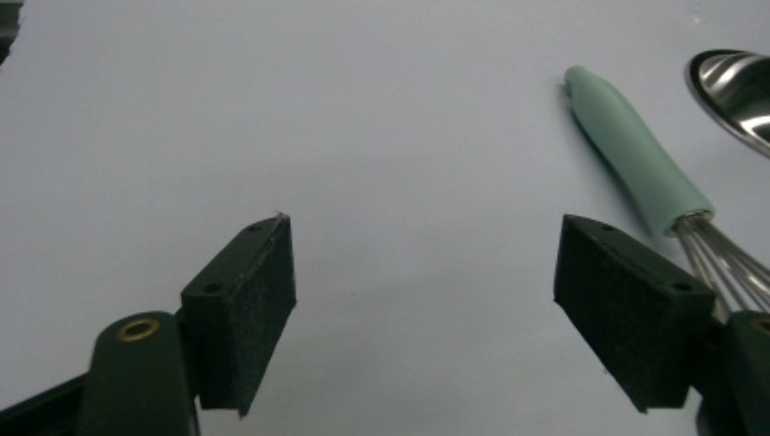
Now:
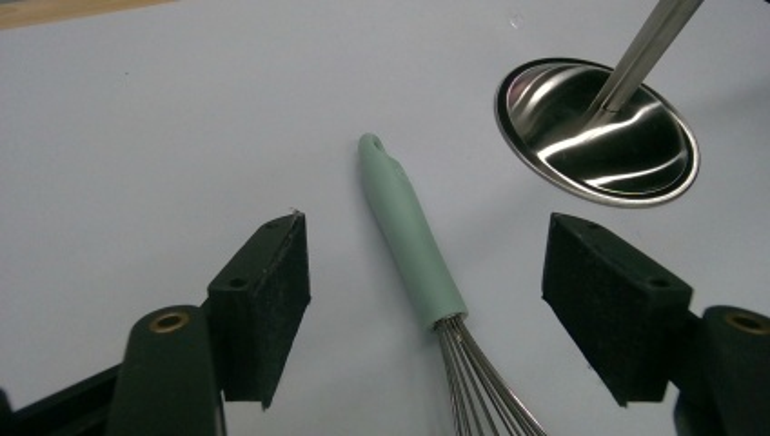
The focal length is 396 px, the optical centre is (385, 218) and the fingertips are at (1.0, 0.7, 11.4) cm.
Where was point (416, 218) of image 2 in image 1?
[641, 131]
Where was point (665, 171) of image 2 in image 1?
out of view
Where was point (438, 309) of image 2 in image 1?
[677, 206]
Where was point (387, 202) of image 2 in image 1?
[608, 117]
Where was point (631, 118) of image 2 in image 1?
out of view
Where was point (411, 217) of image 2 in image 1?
[635, 129]
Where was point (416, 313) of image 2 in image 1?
[644, 219]
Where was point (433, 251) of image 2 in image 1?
[662, 161]
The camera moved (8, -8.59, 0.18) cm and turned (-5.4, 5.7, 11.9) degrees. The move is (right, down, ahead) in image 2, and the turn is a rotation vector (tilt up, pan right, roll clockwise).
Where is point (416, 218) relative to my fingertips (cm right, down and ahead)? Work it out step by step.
Same point in image 1: (641, 131)
Lens distortion: small
Corrected for the turn = (641, 131) rotated by (5.4, -5.7, -11.9) degrees = (569, 51)
Shift in y = 51 - 218 = -167 px
Pixels from centre = 51 - 218 = -167 px
Depth = (focal length * move down - pixels from centre * move ahead) / shift = (396 * (-8.59) - (-167) * 0.18) / (-167) = (-3401.64 - (-30.06)) / (-167) = -3371.58 / (-167) = 20.2 cm
Right of the camera = (x - centre x) * depth / focal length = (416 - 385) * 20.2 / 396 = 1.6 cm
Down from the camera = (y - centre y) * depth / focal length = (218 - 218) * 20.2 / 396 = 0.0 cm
Offset = (right, down, depth) - fingertips = (1.6, 0.0, 20.2) - (1.0, 0.7, 11.4) = (0.6, -0.7, 8.8) cm
Between the fingers? no
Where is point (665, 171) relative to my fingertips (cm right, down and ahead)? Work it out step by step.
Same point in image 1: out of view, so can't triangulate
Depth by eye ≈ 26.2 cm
Right of the camera ≈ 18.8 cm
Down from the camera ≈ -3.1 cm
Offset = (right, down, depth) - fingertips = (18.8, -3.1, 26.2) - (1.0, 0.7, 11.4) = (17.8, -3.8, 14.8) cm
Between the fingers? no
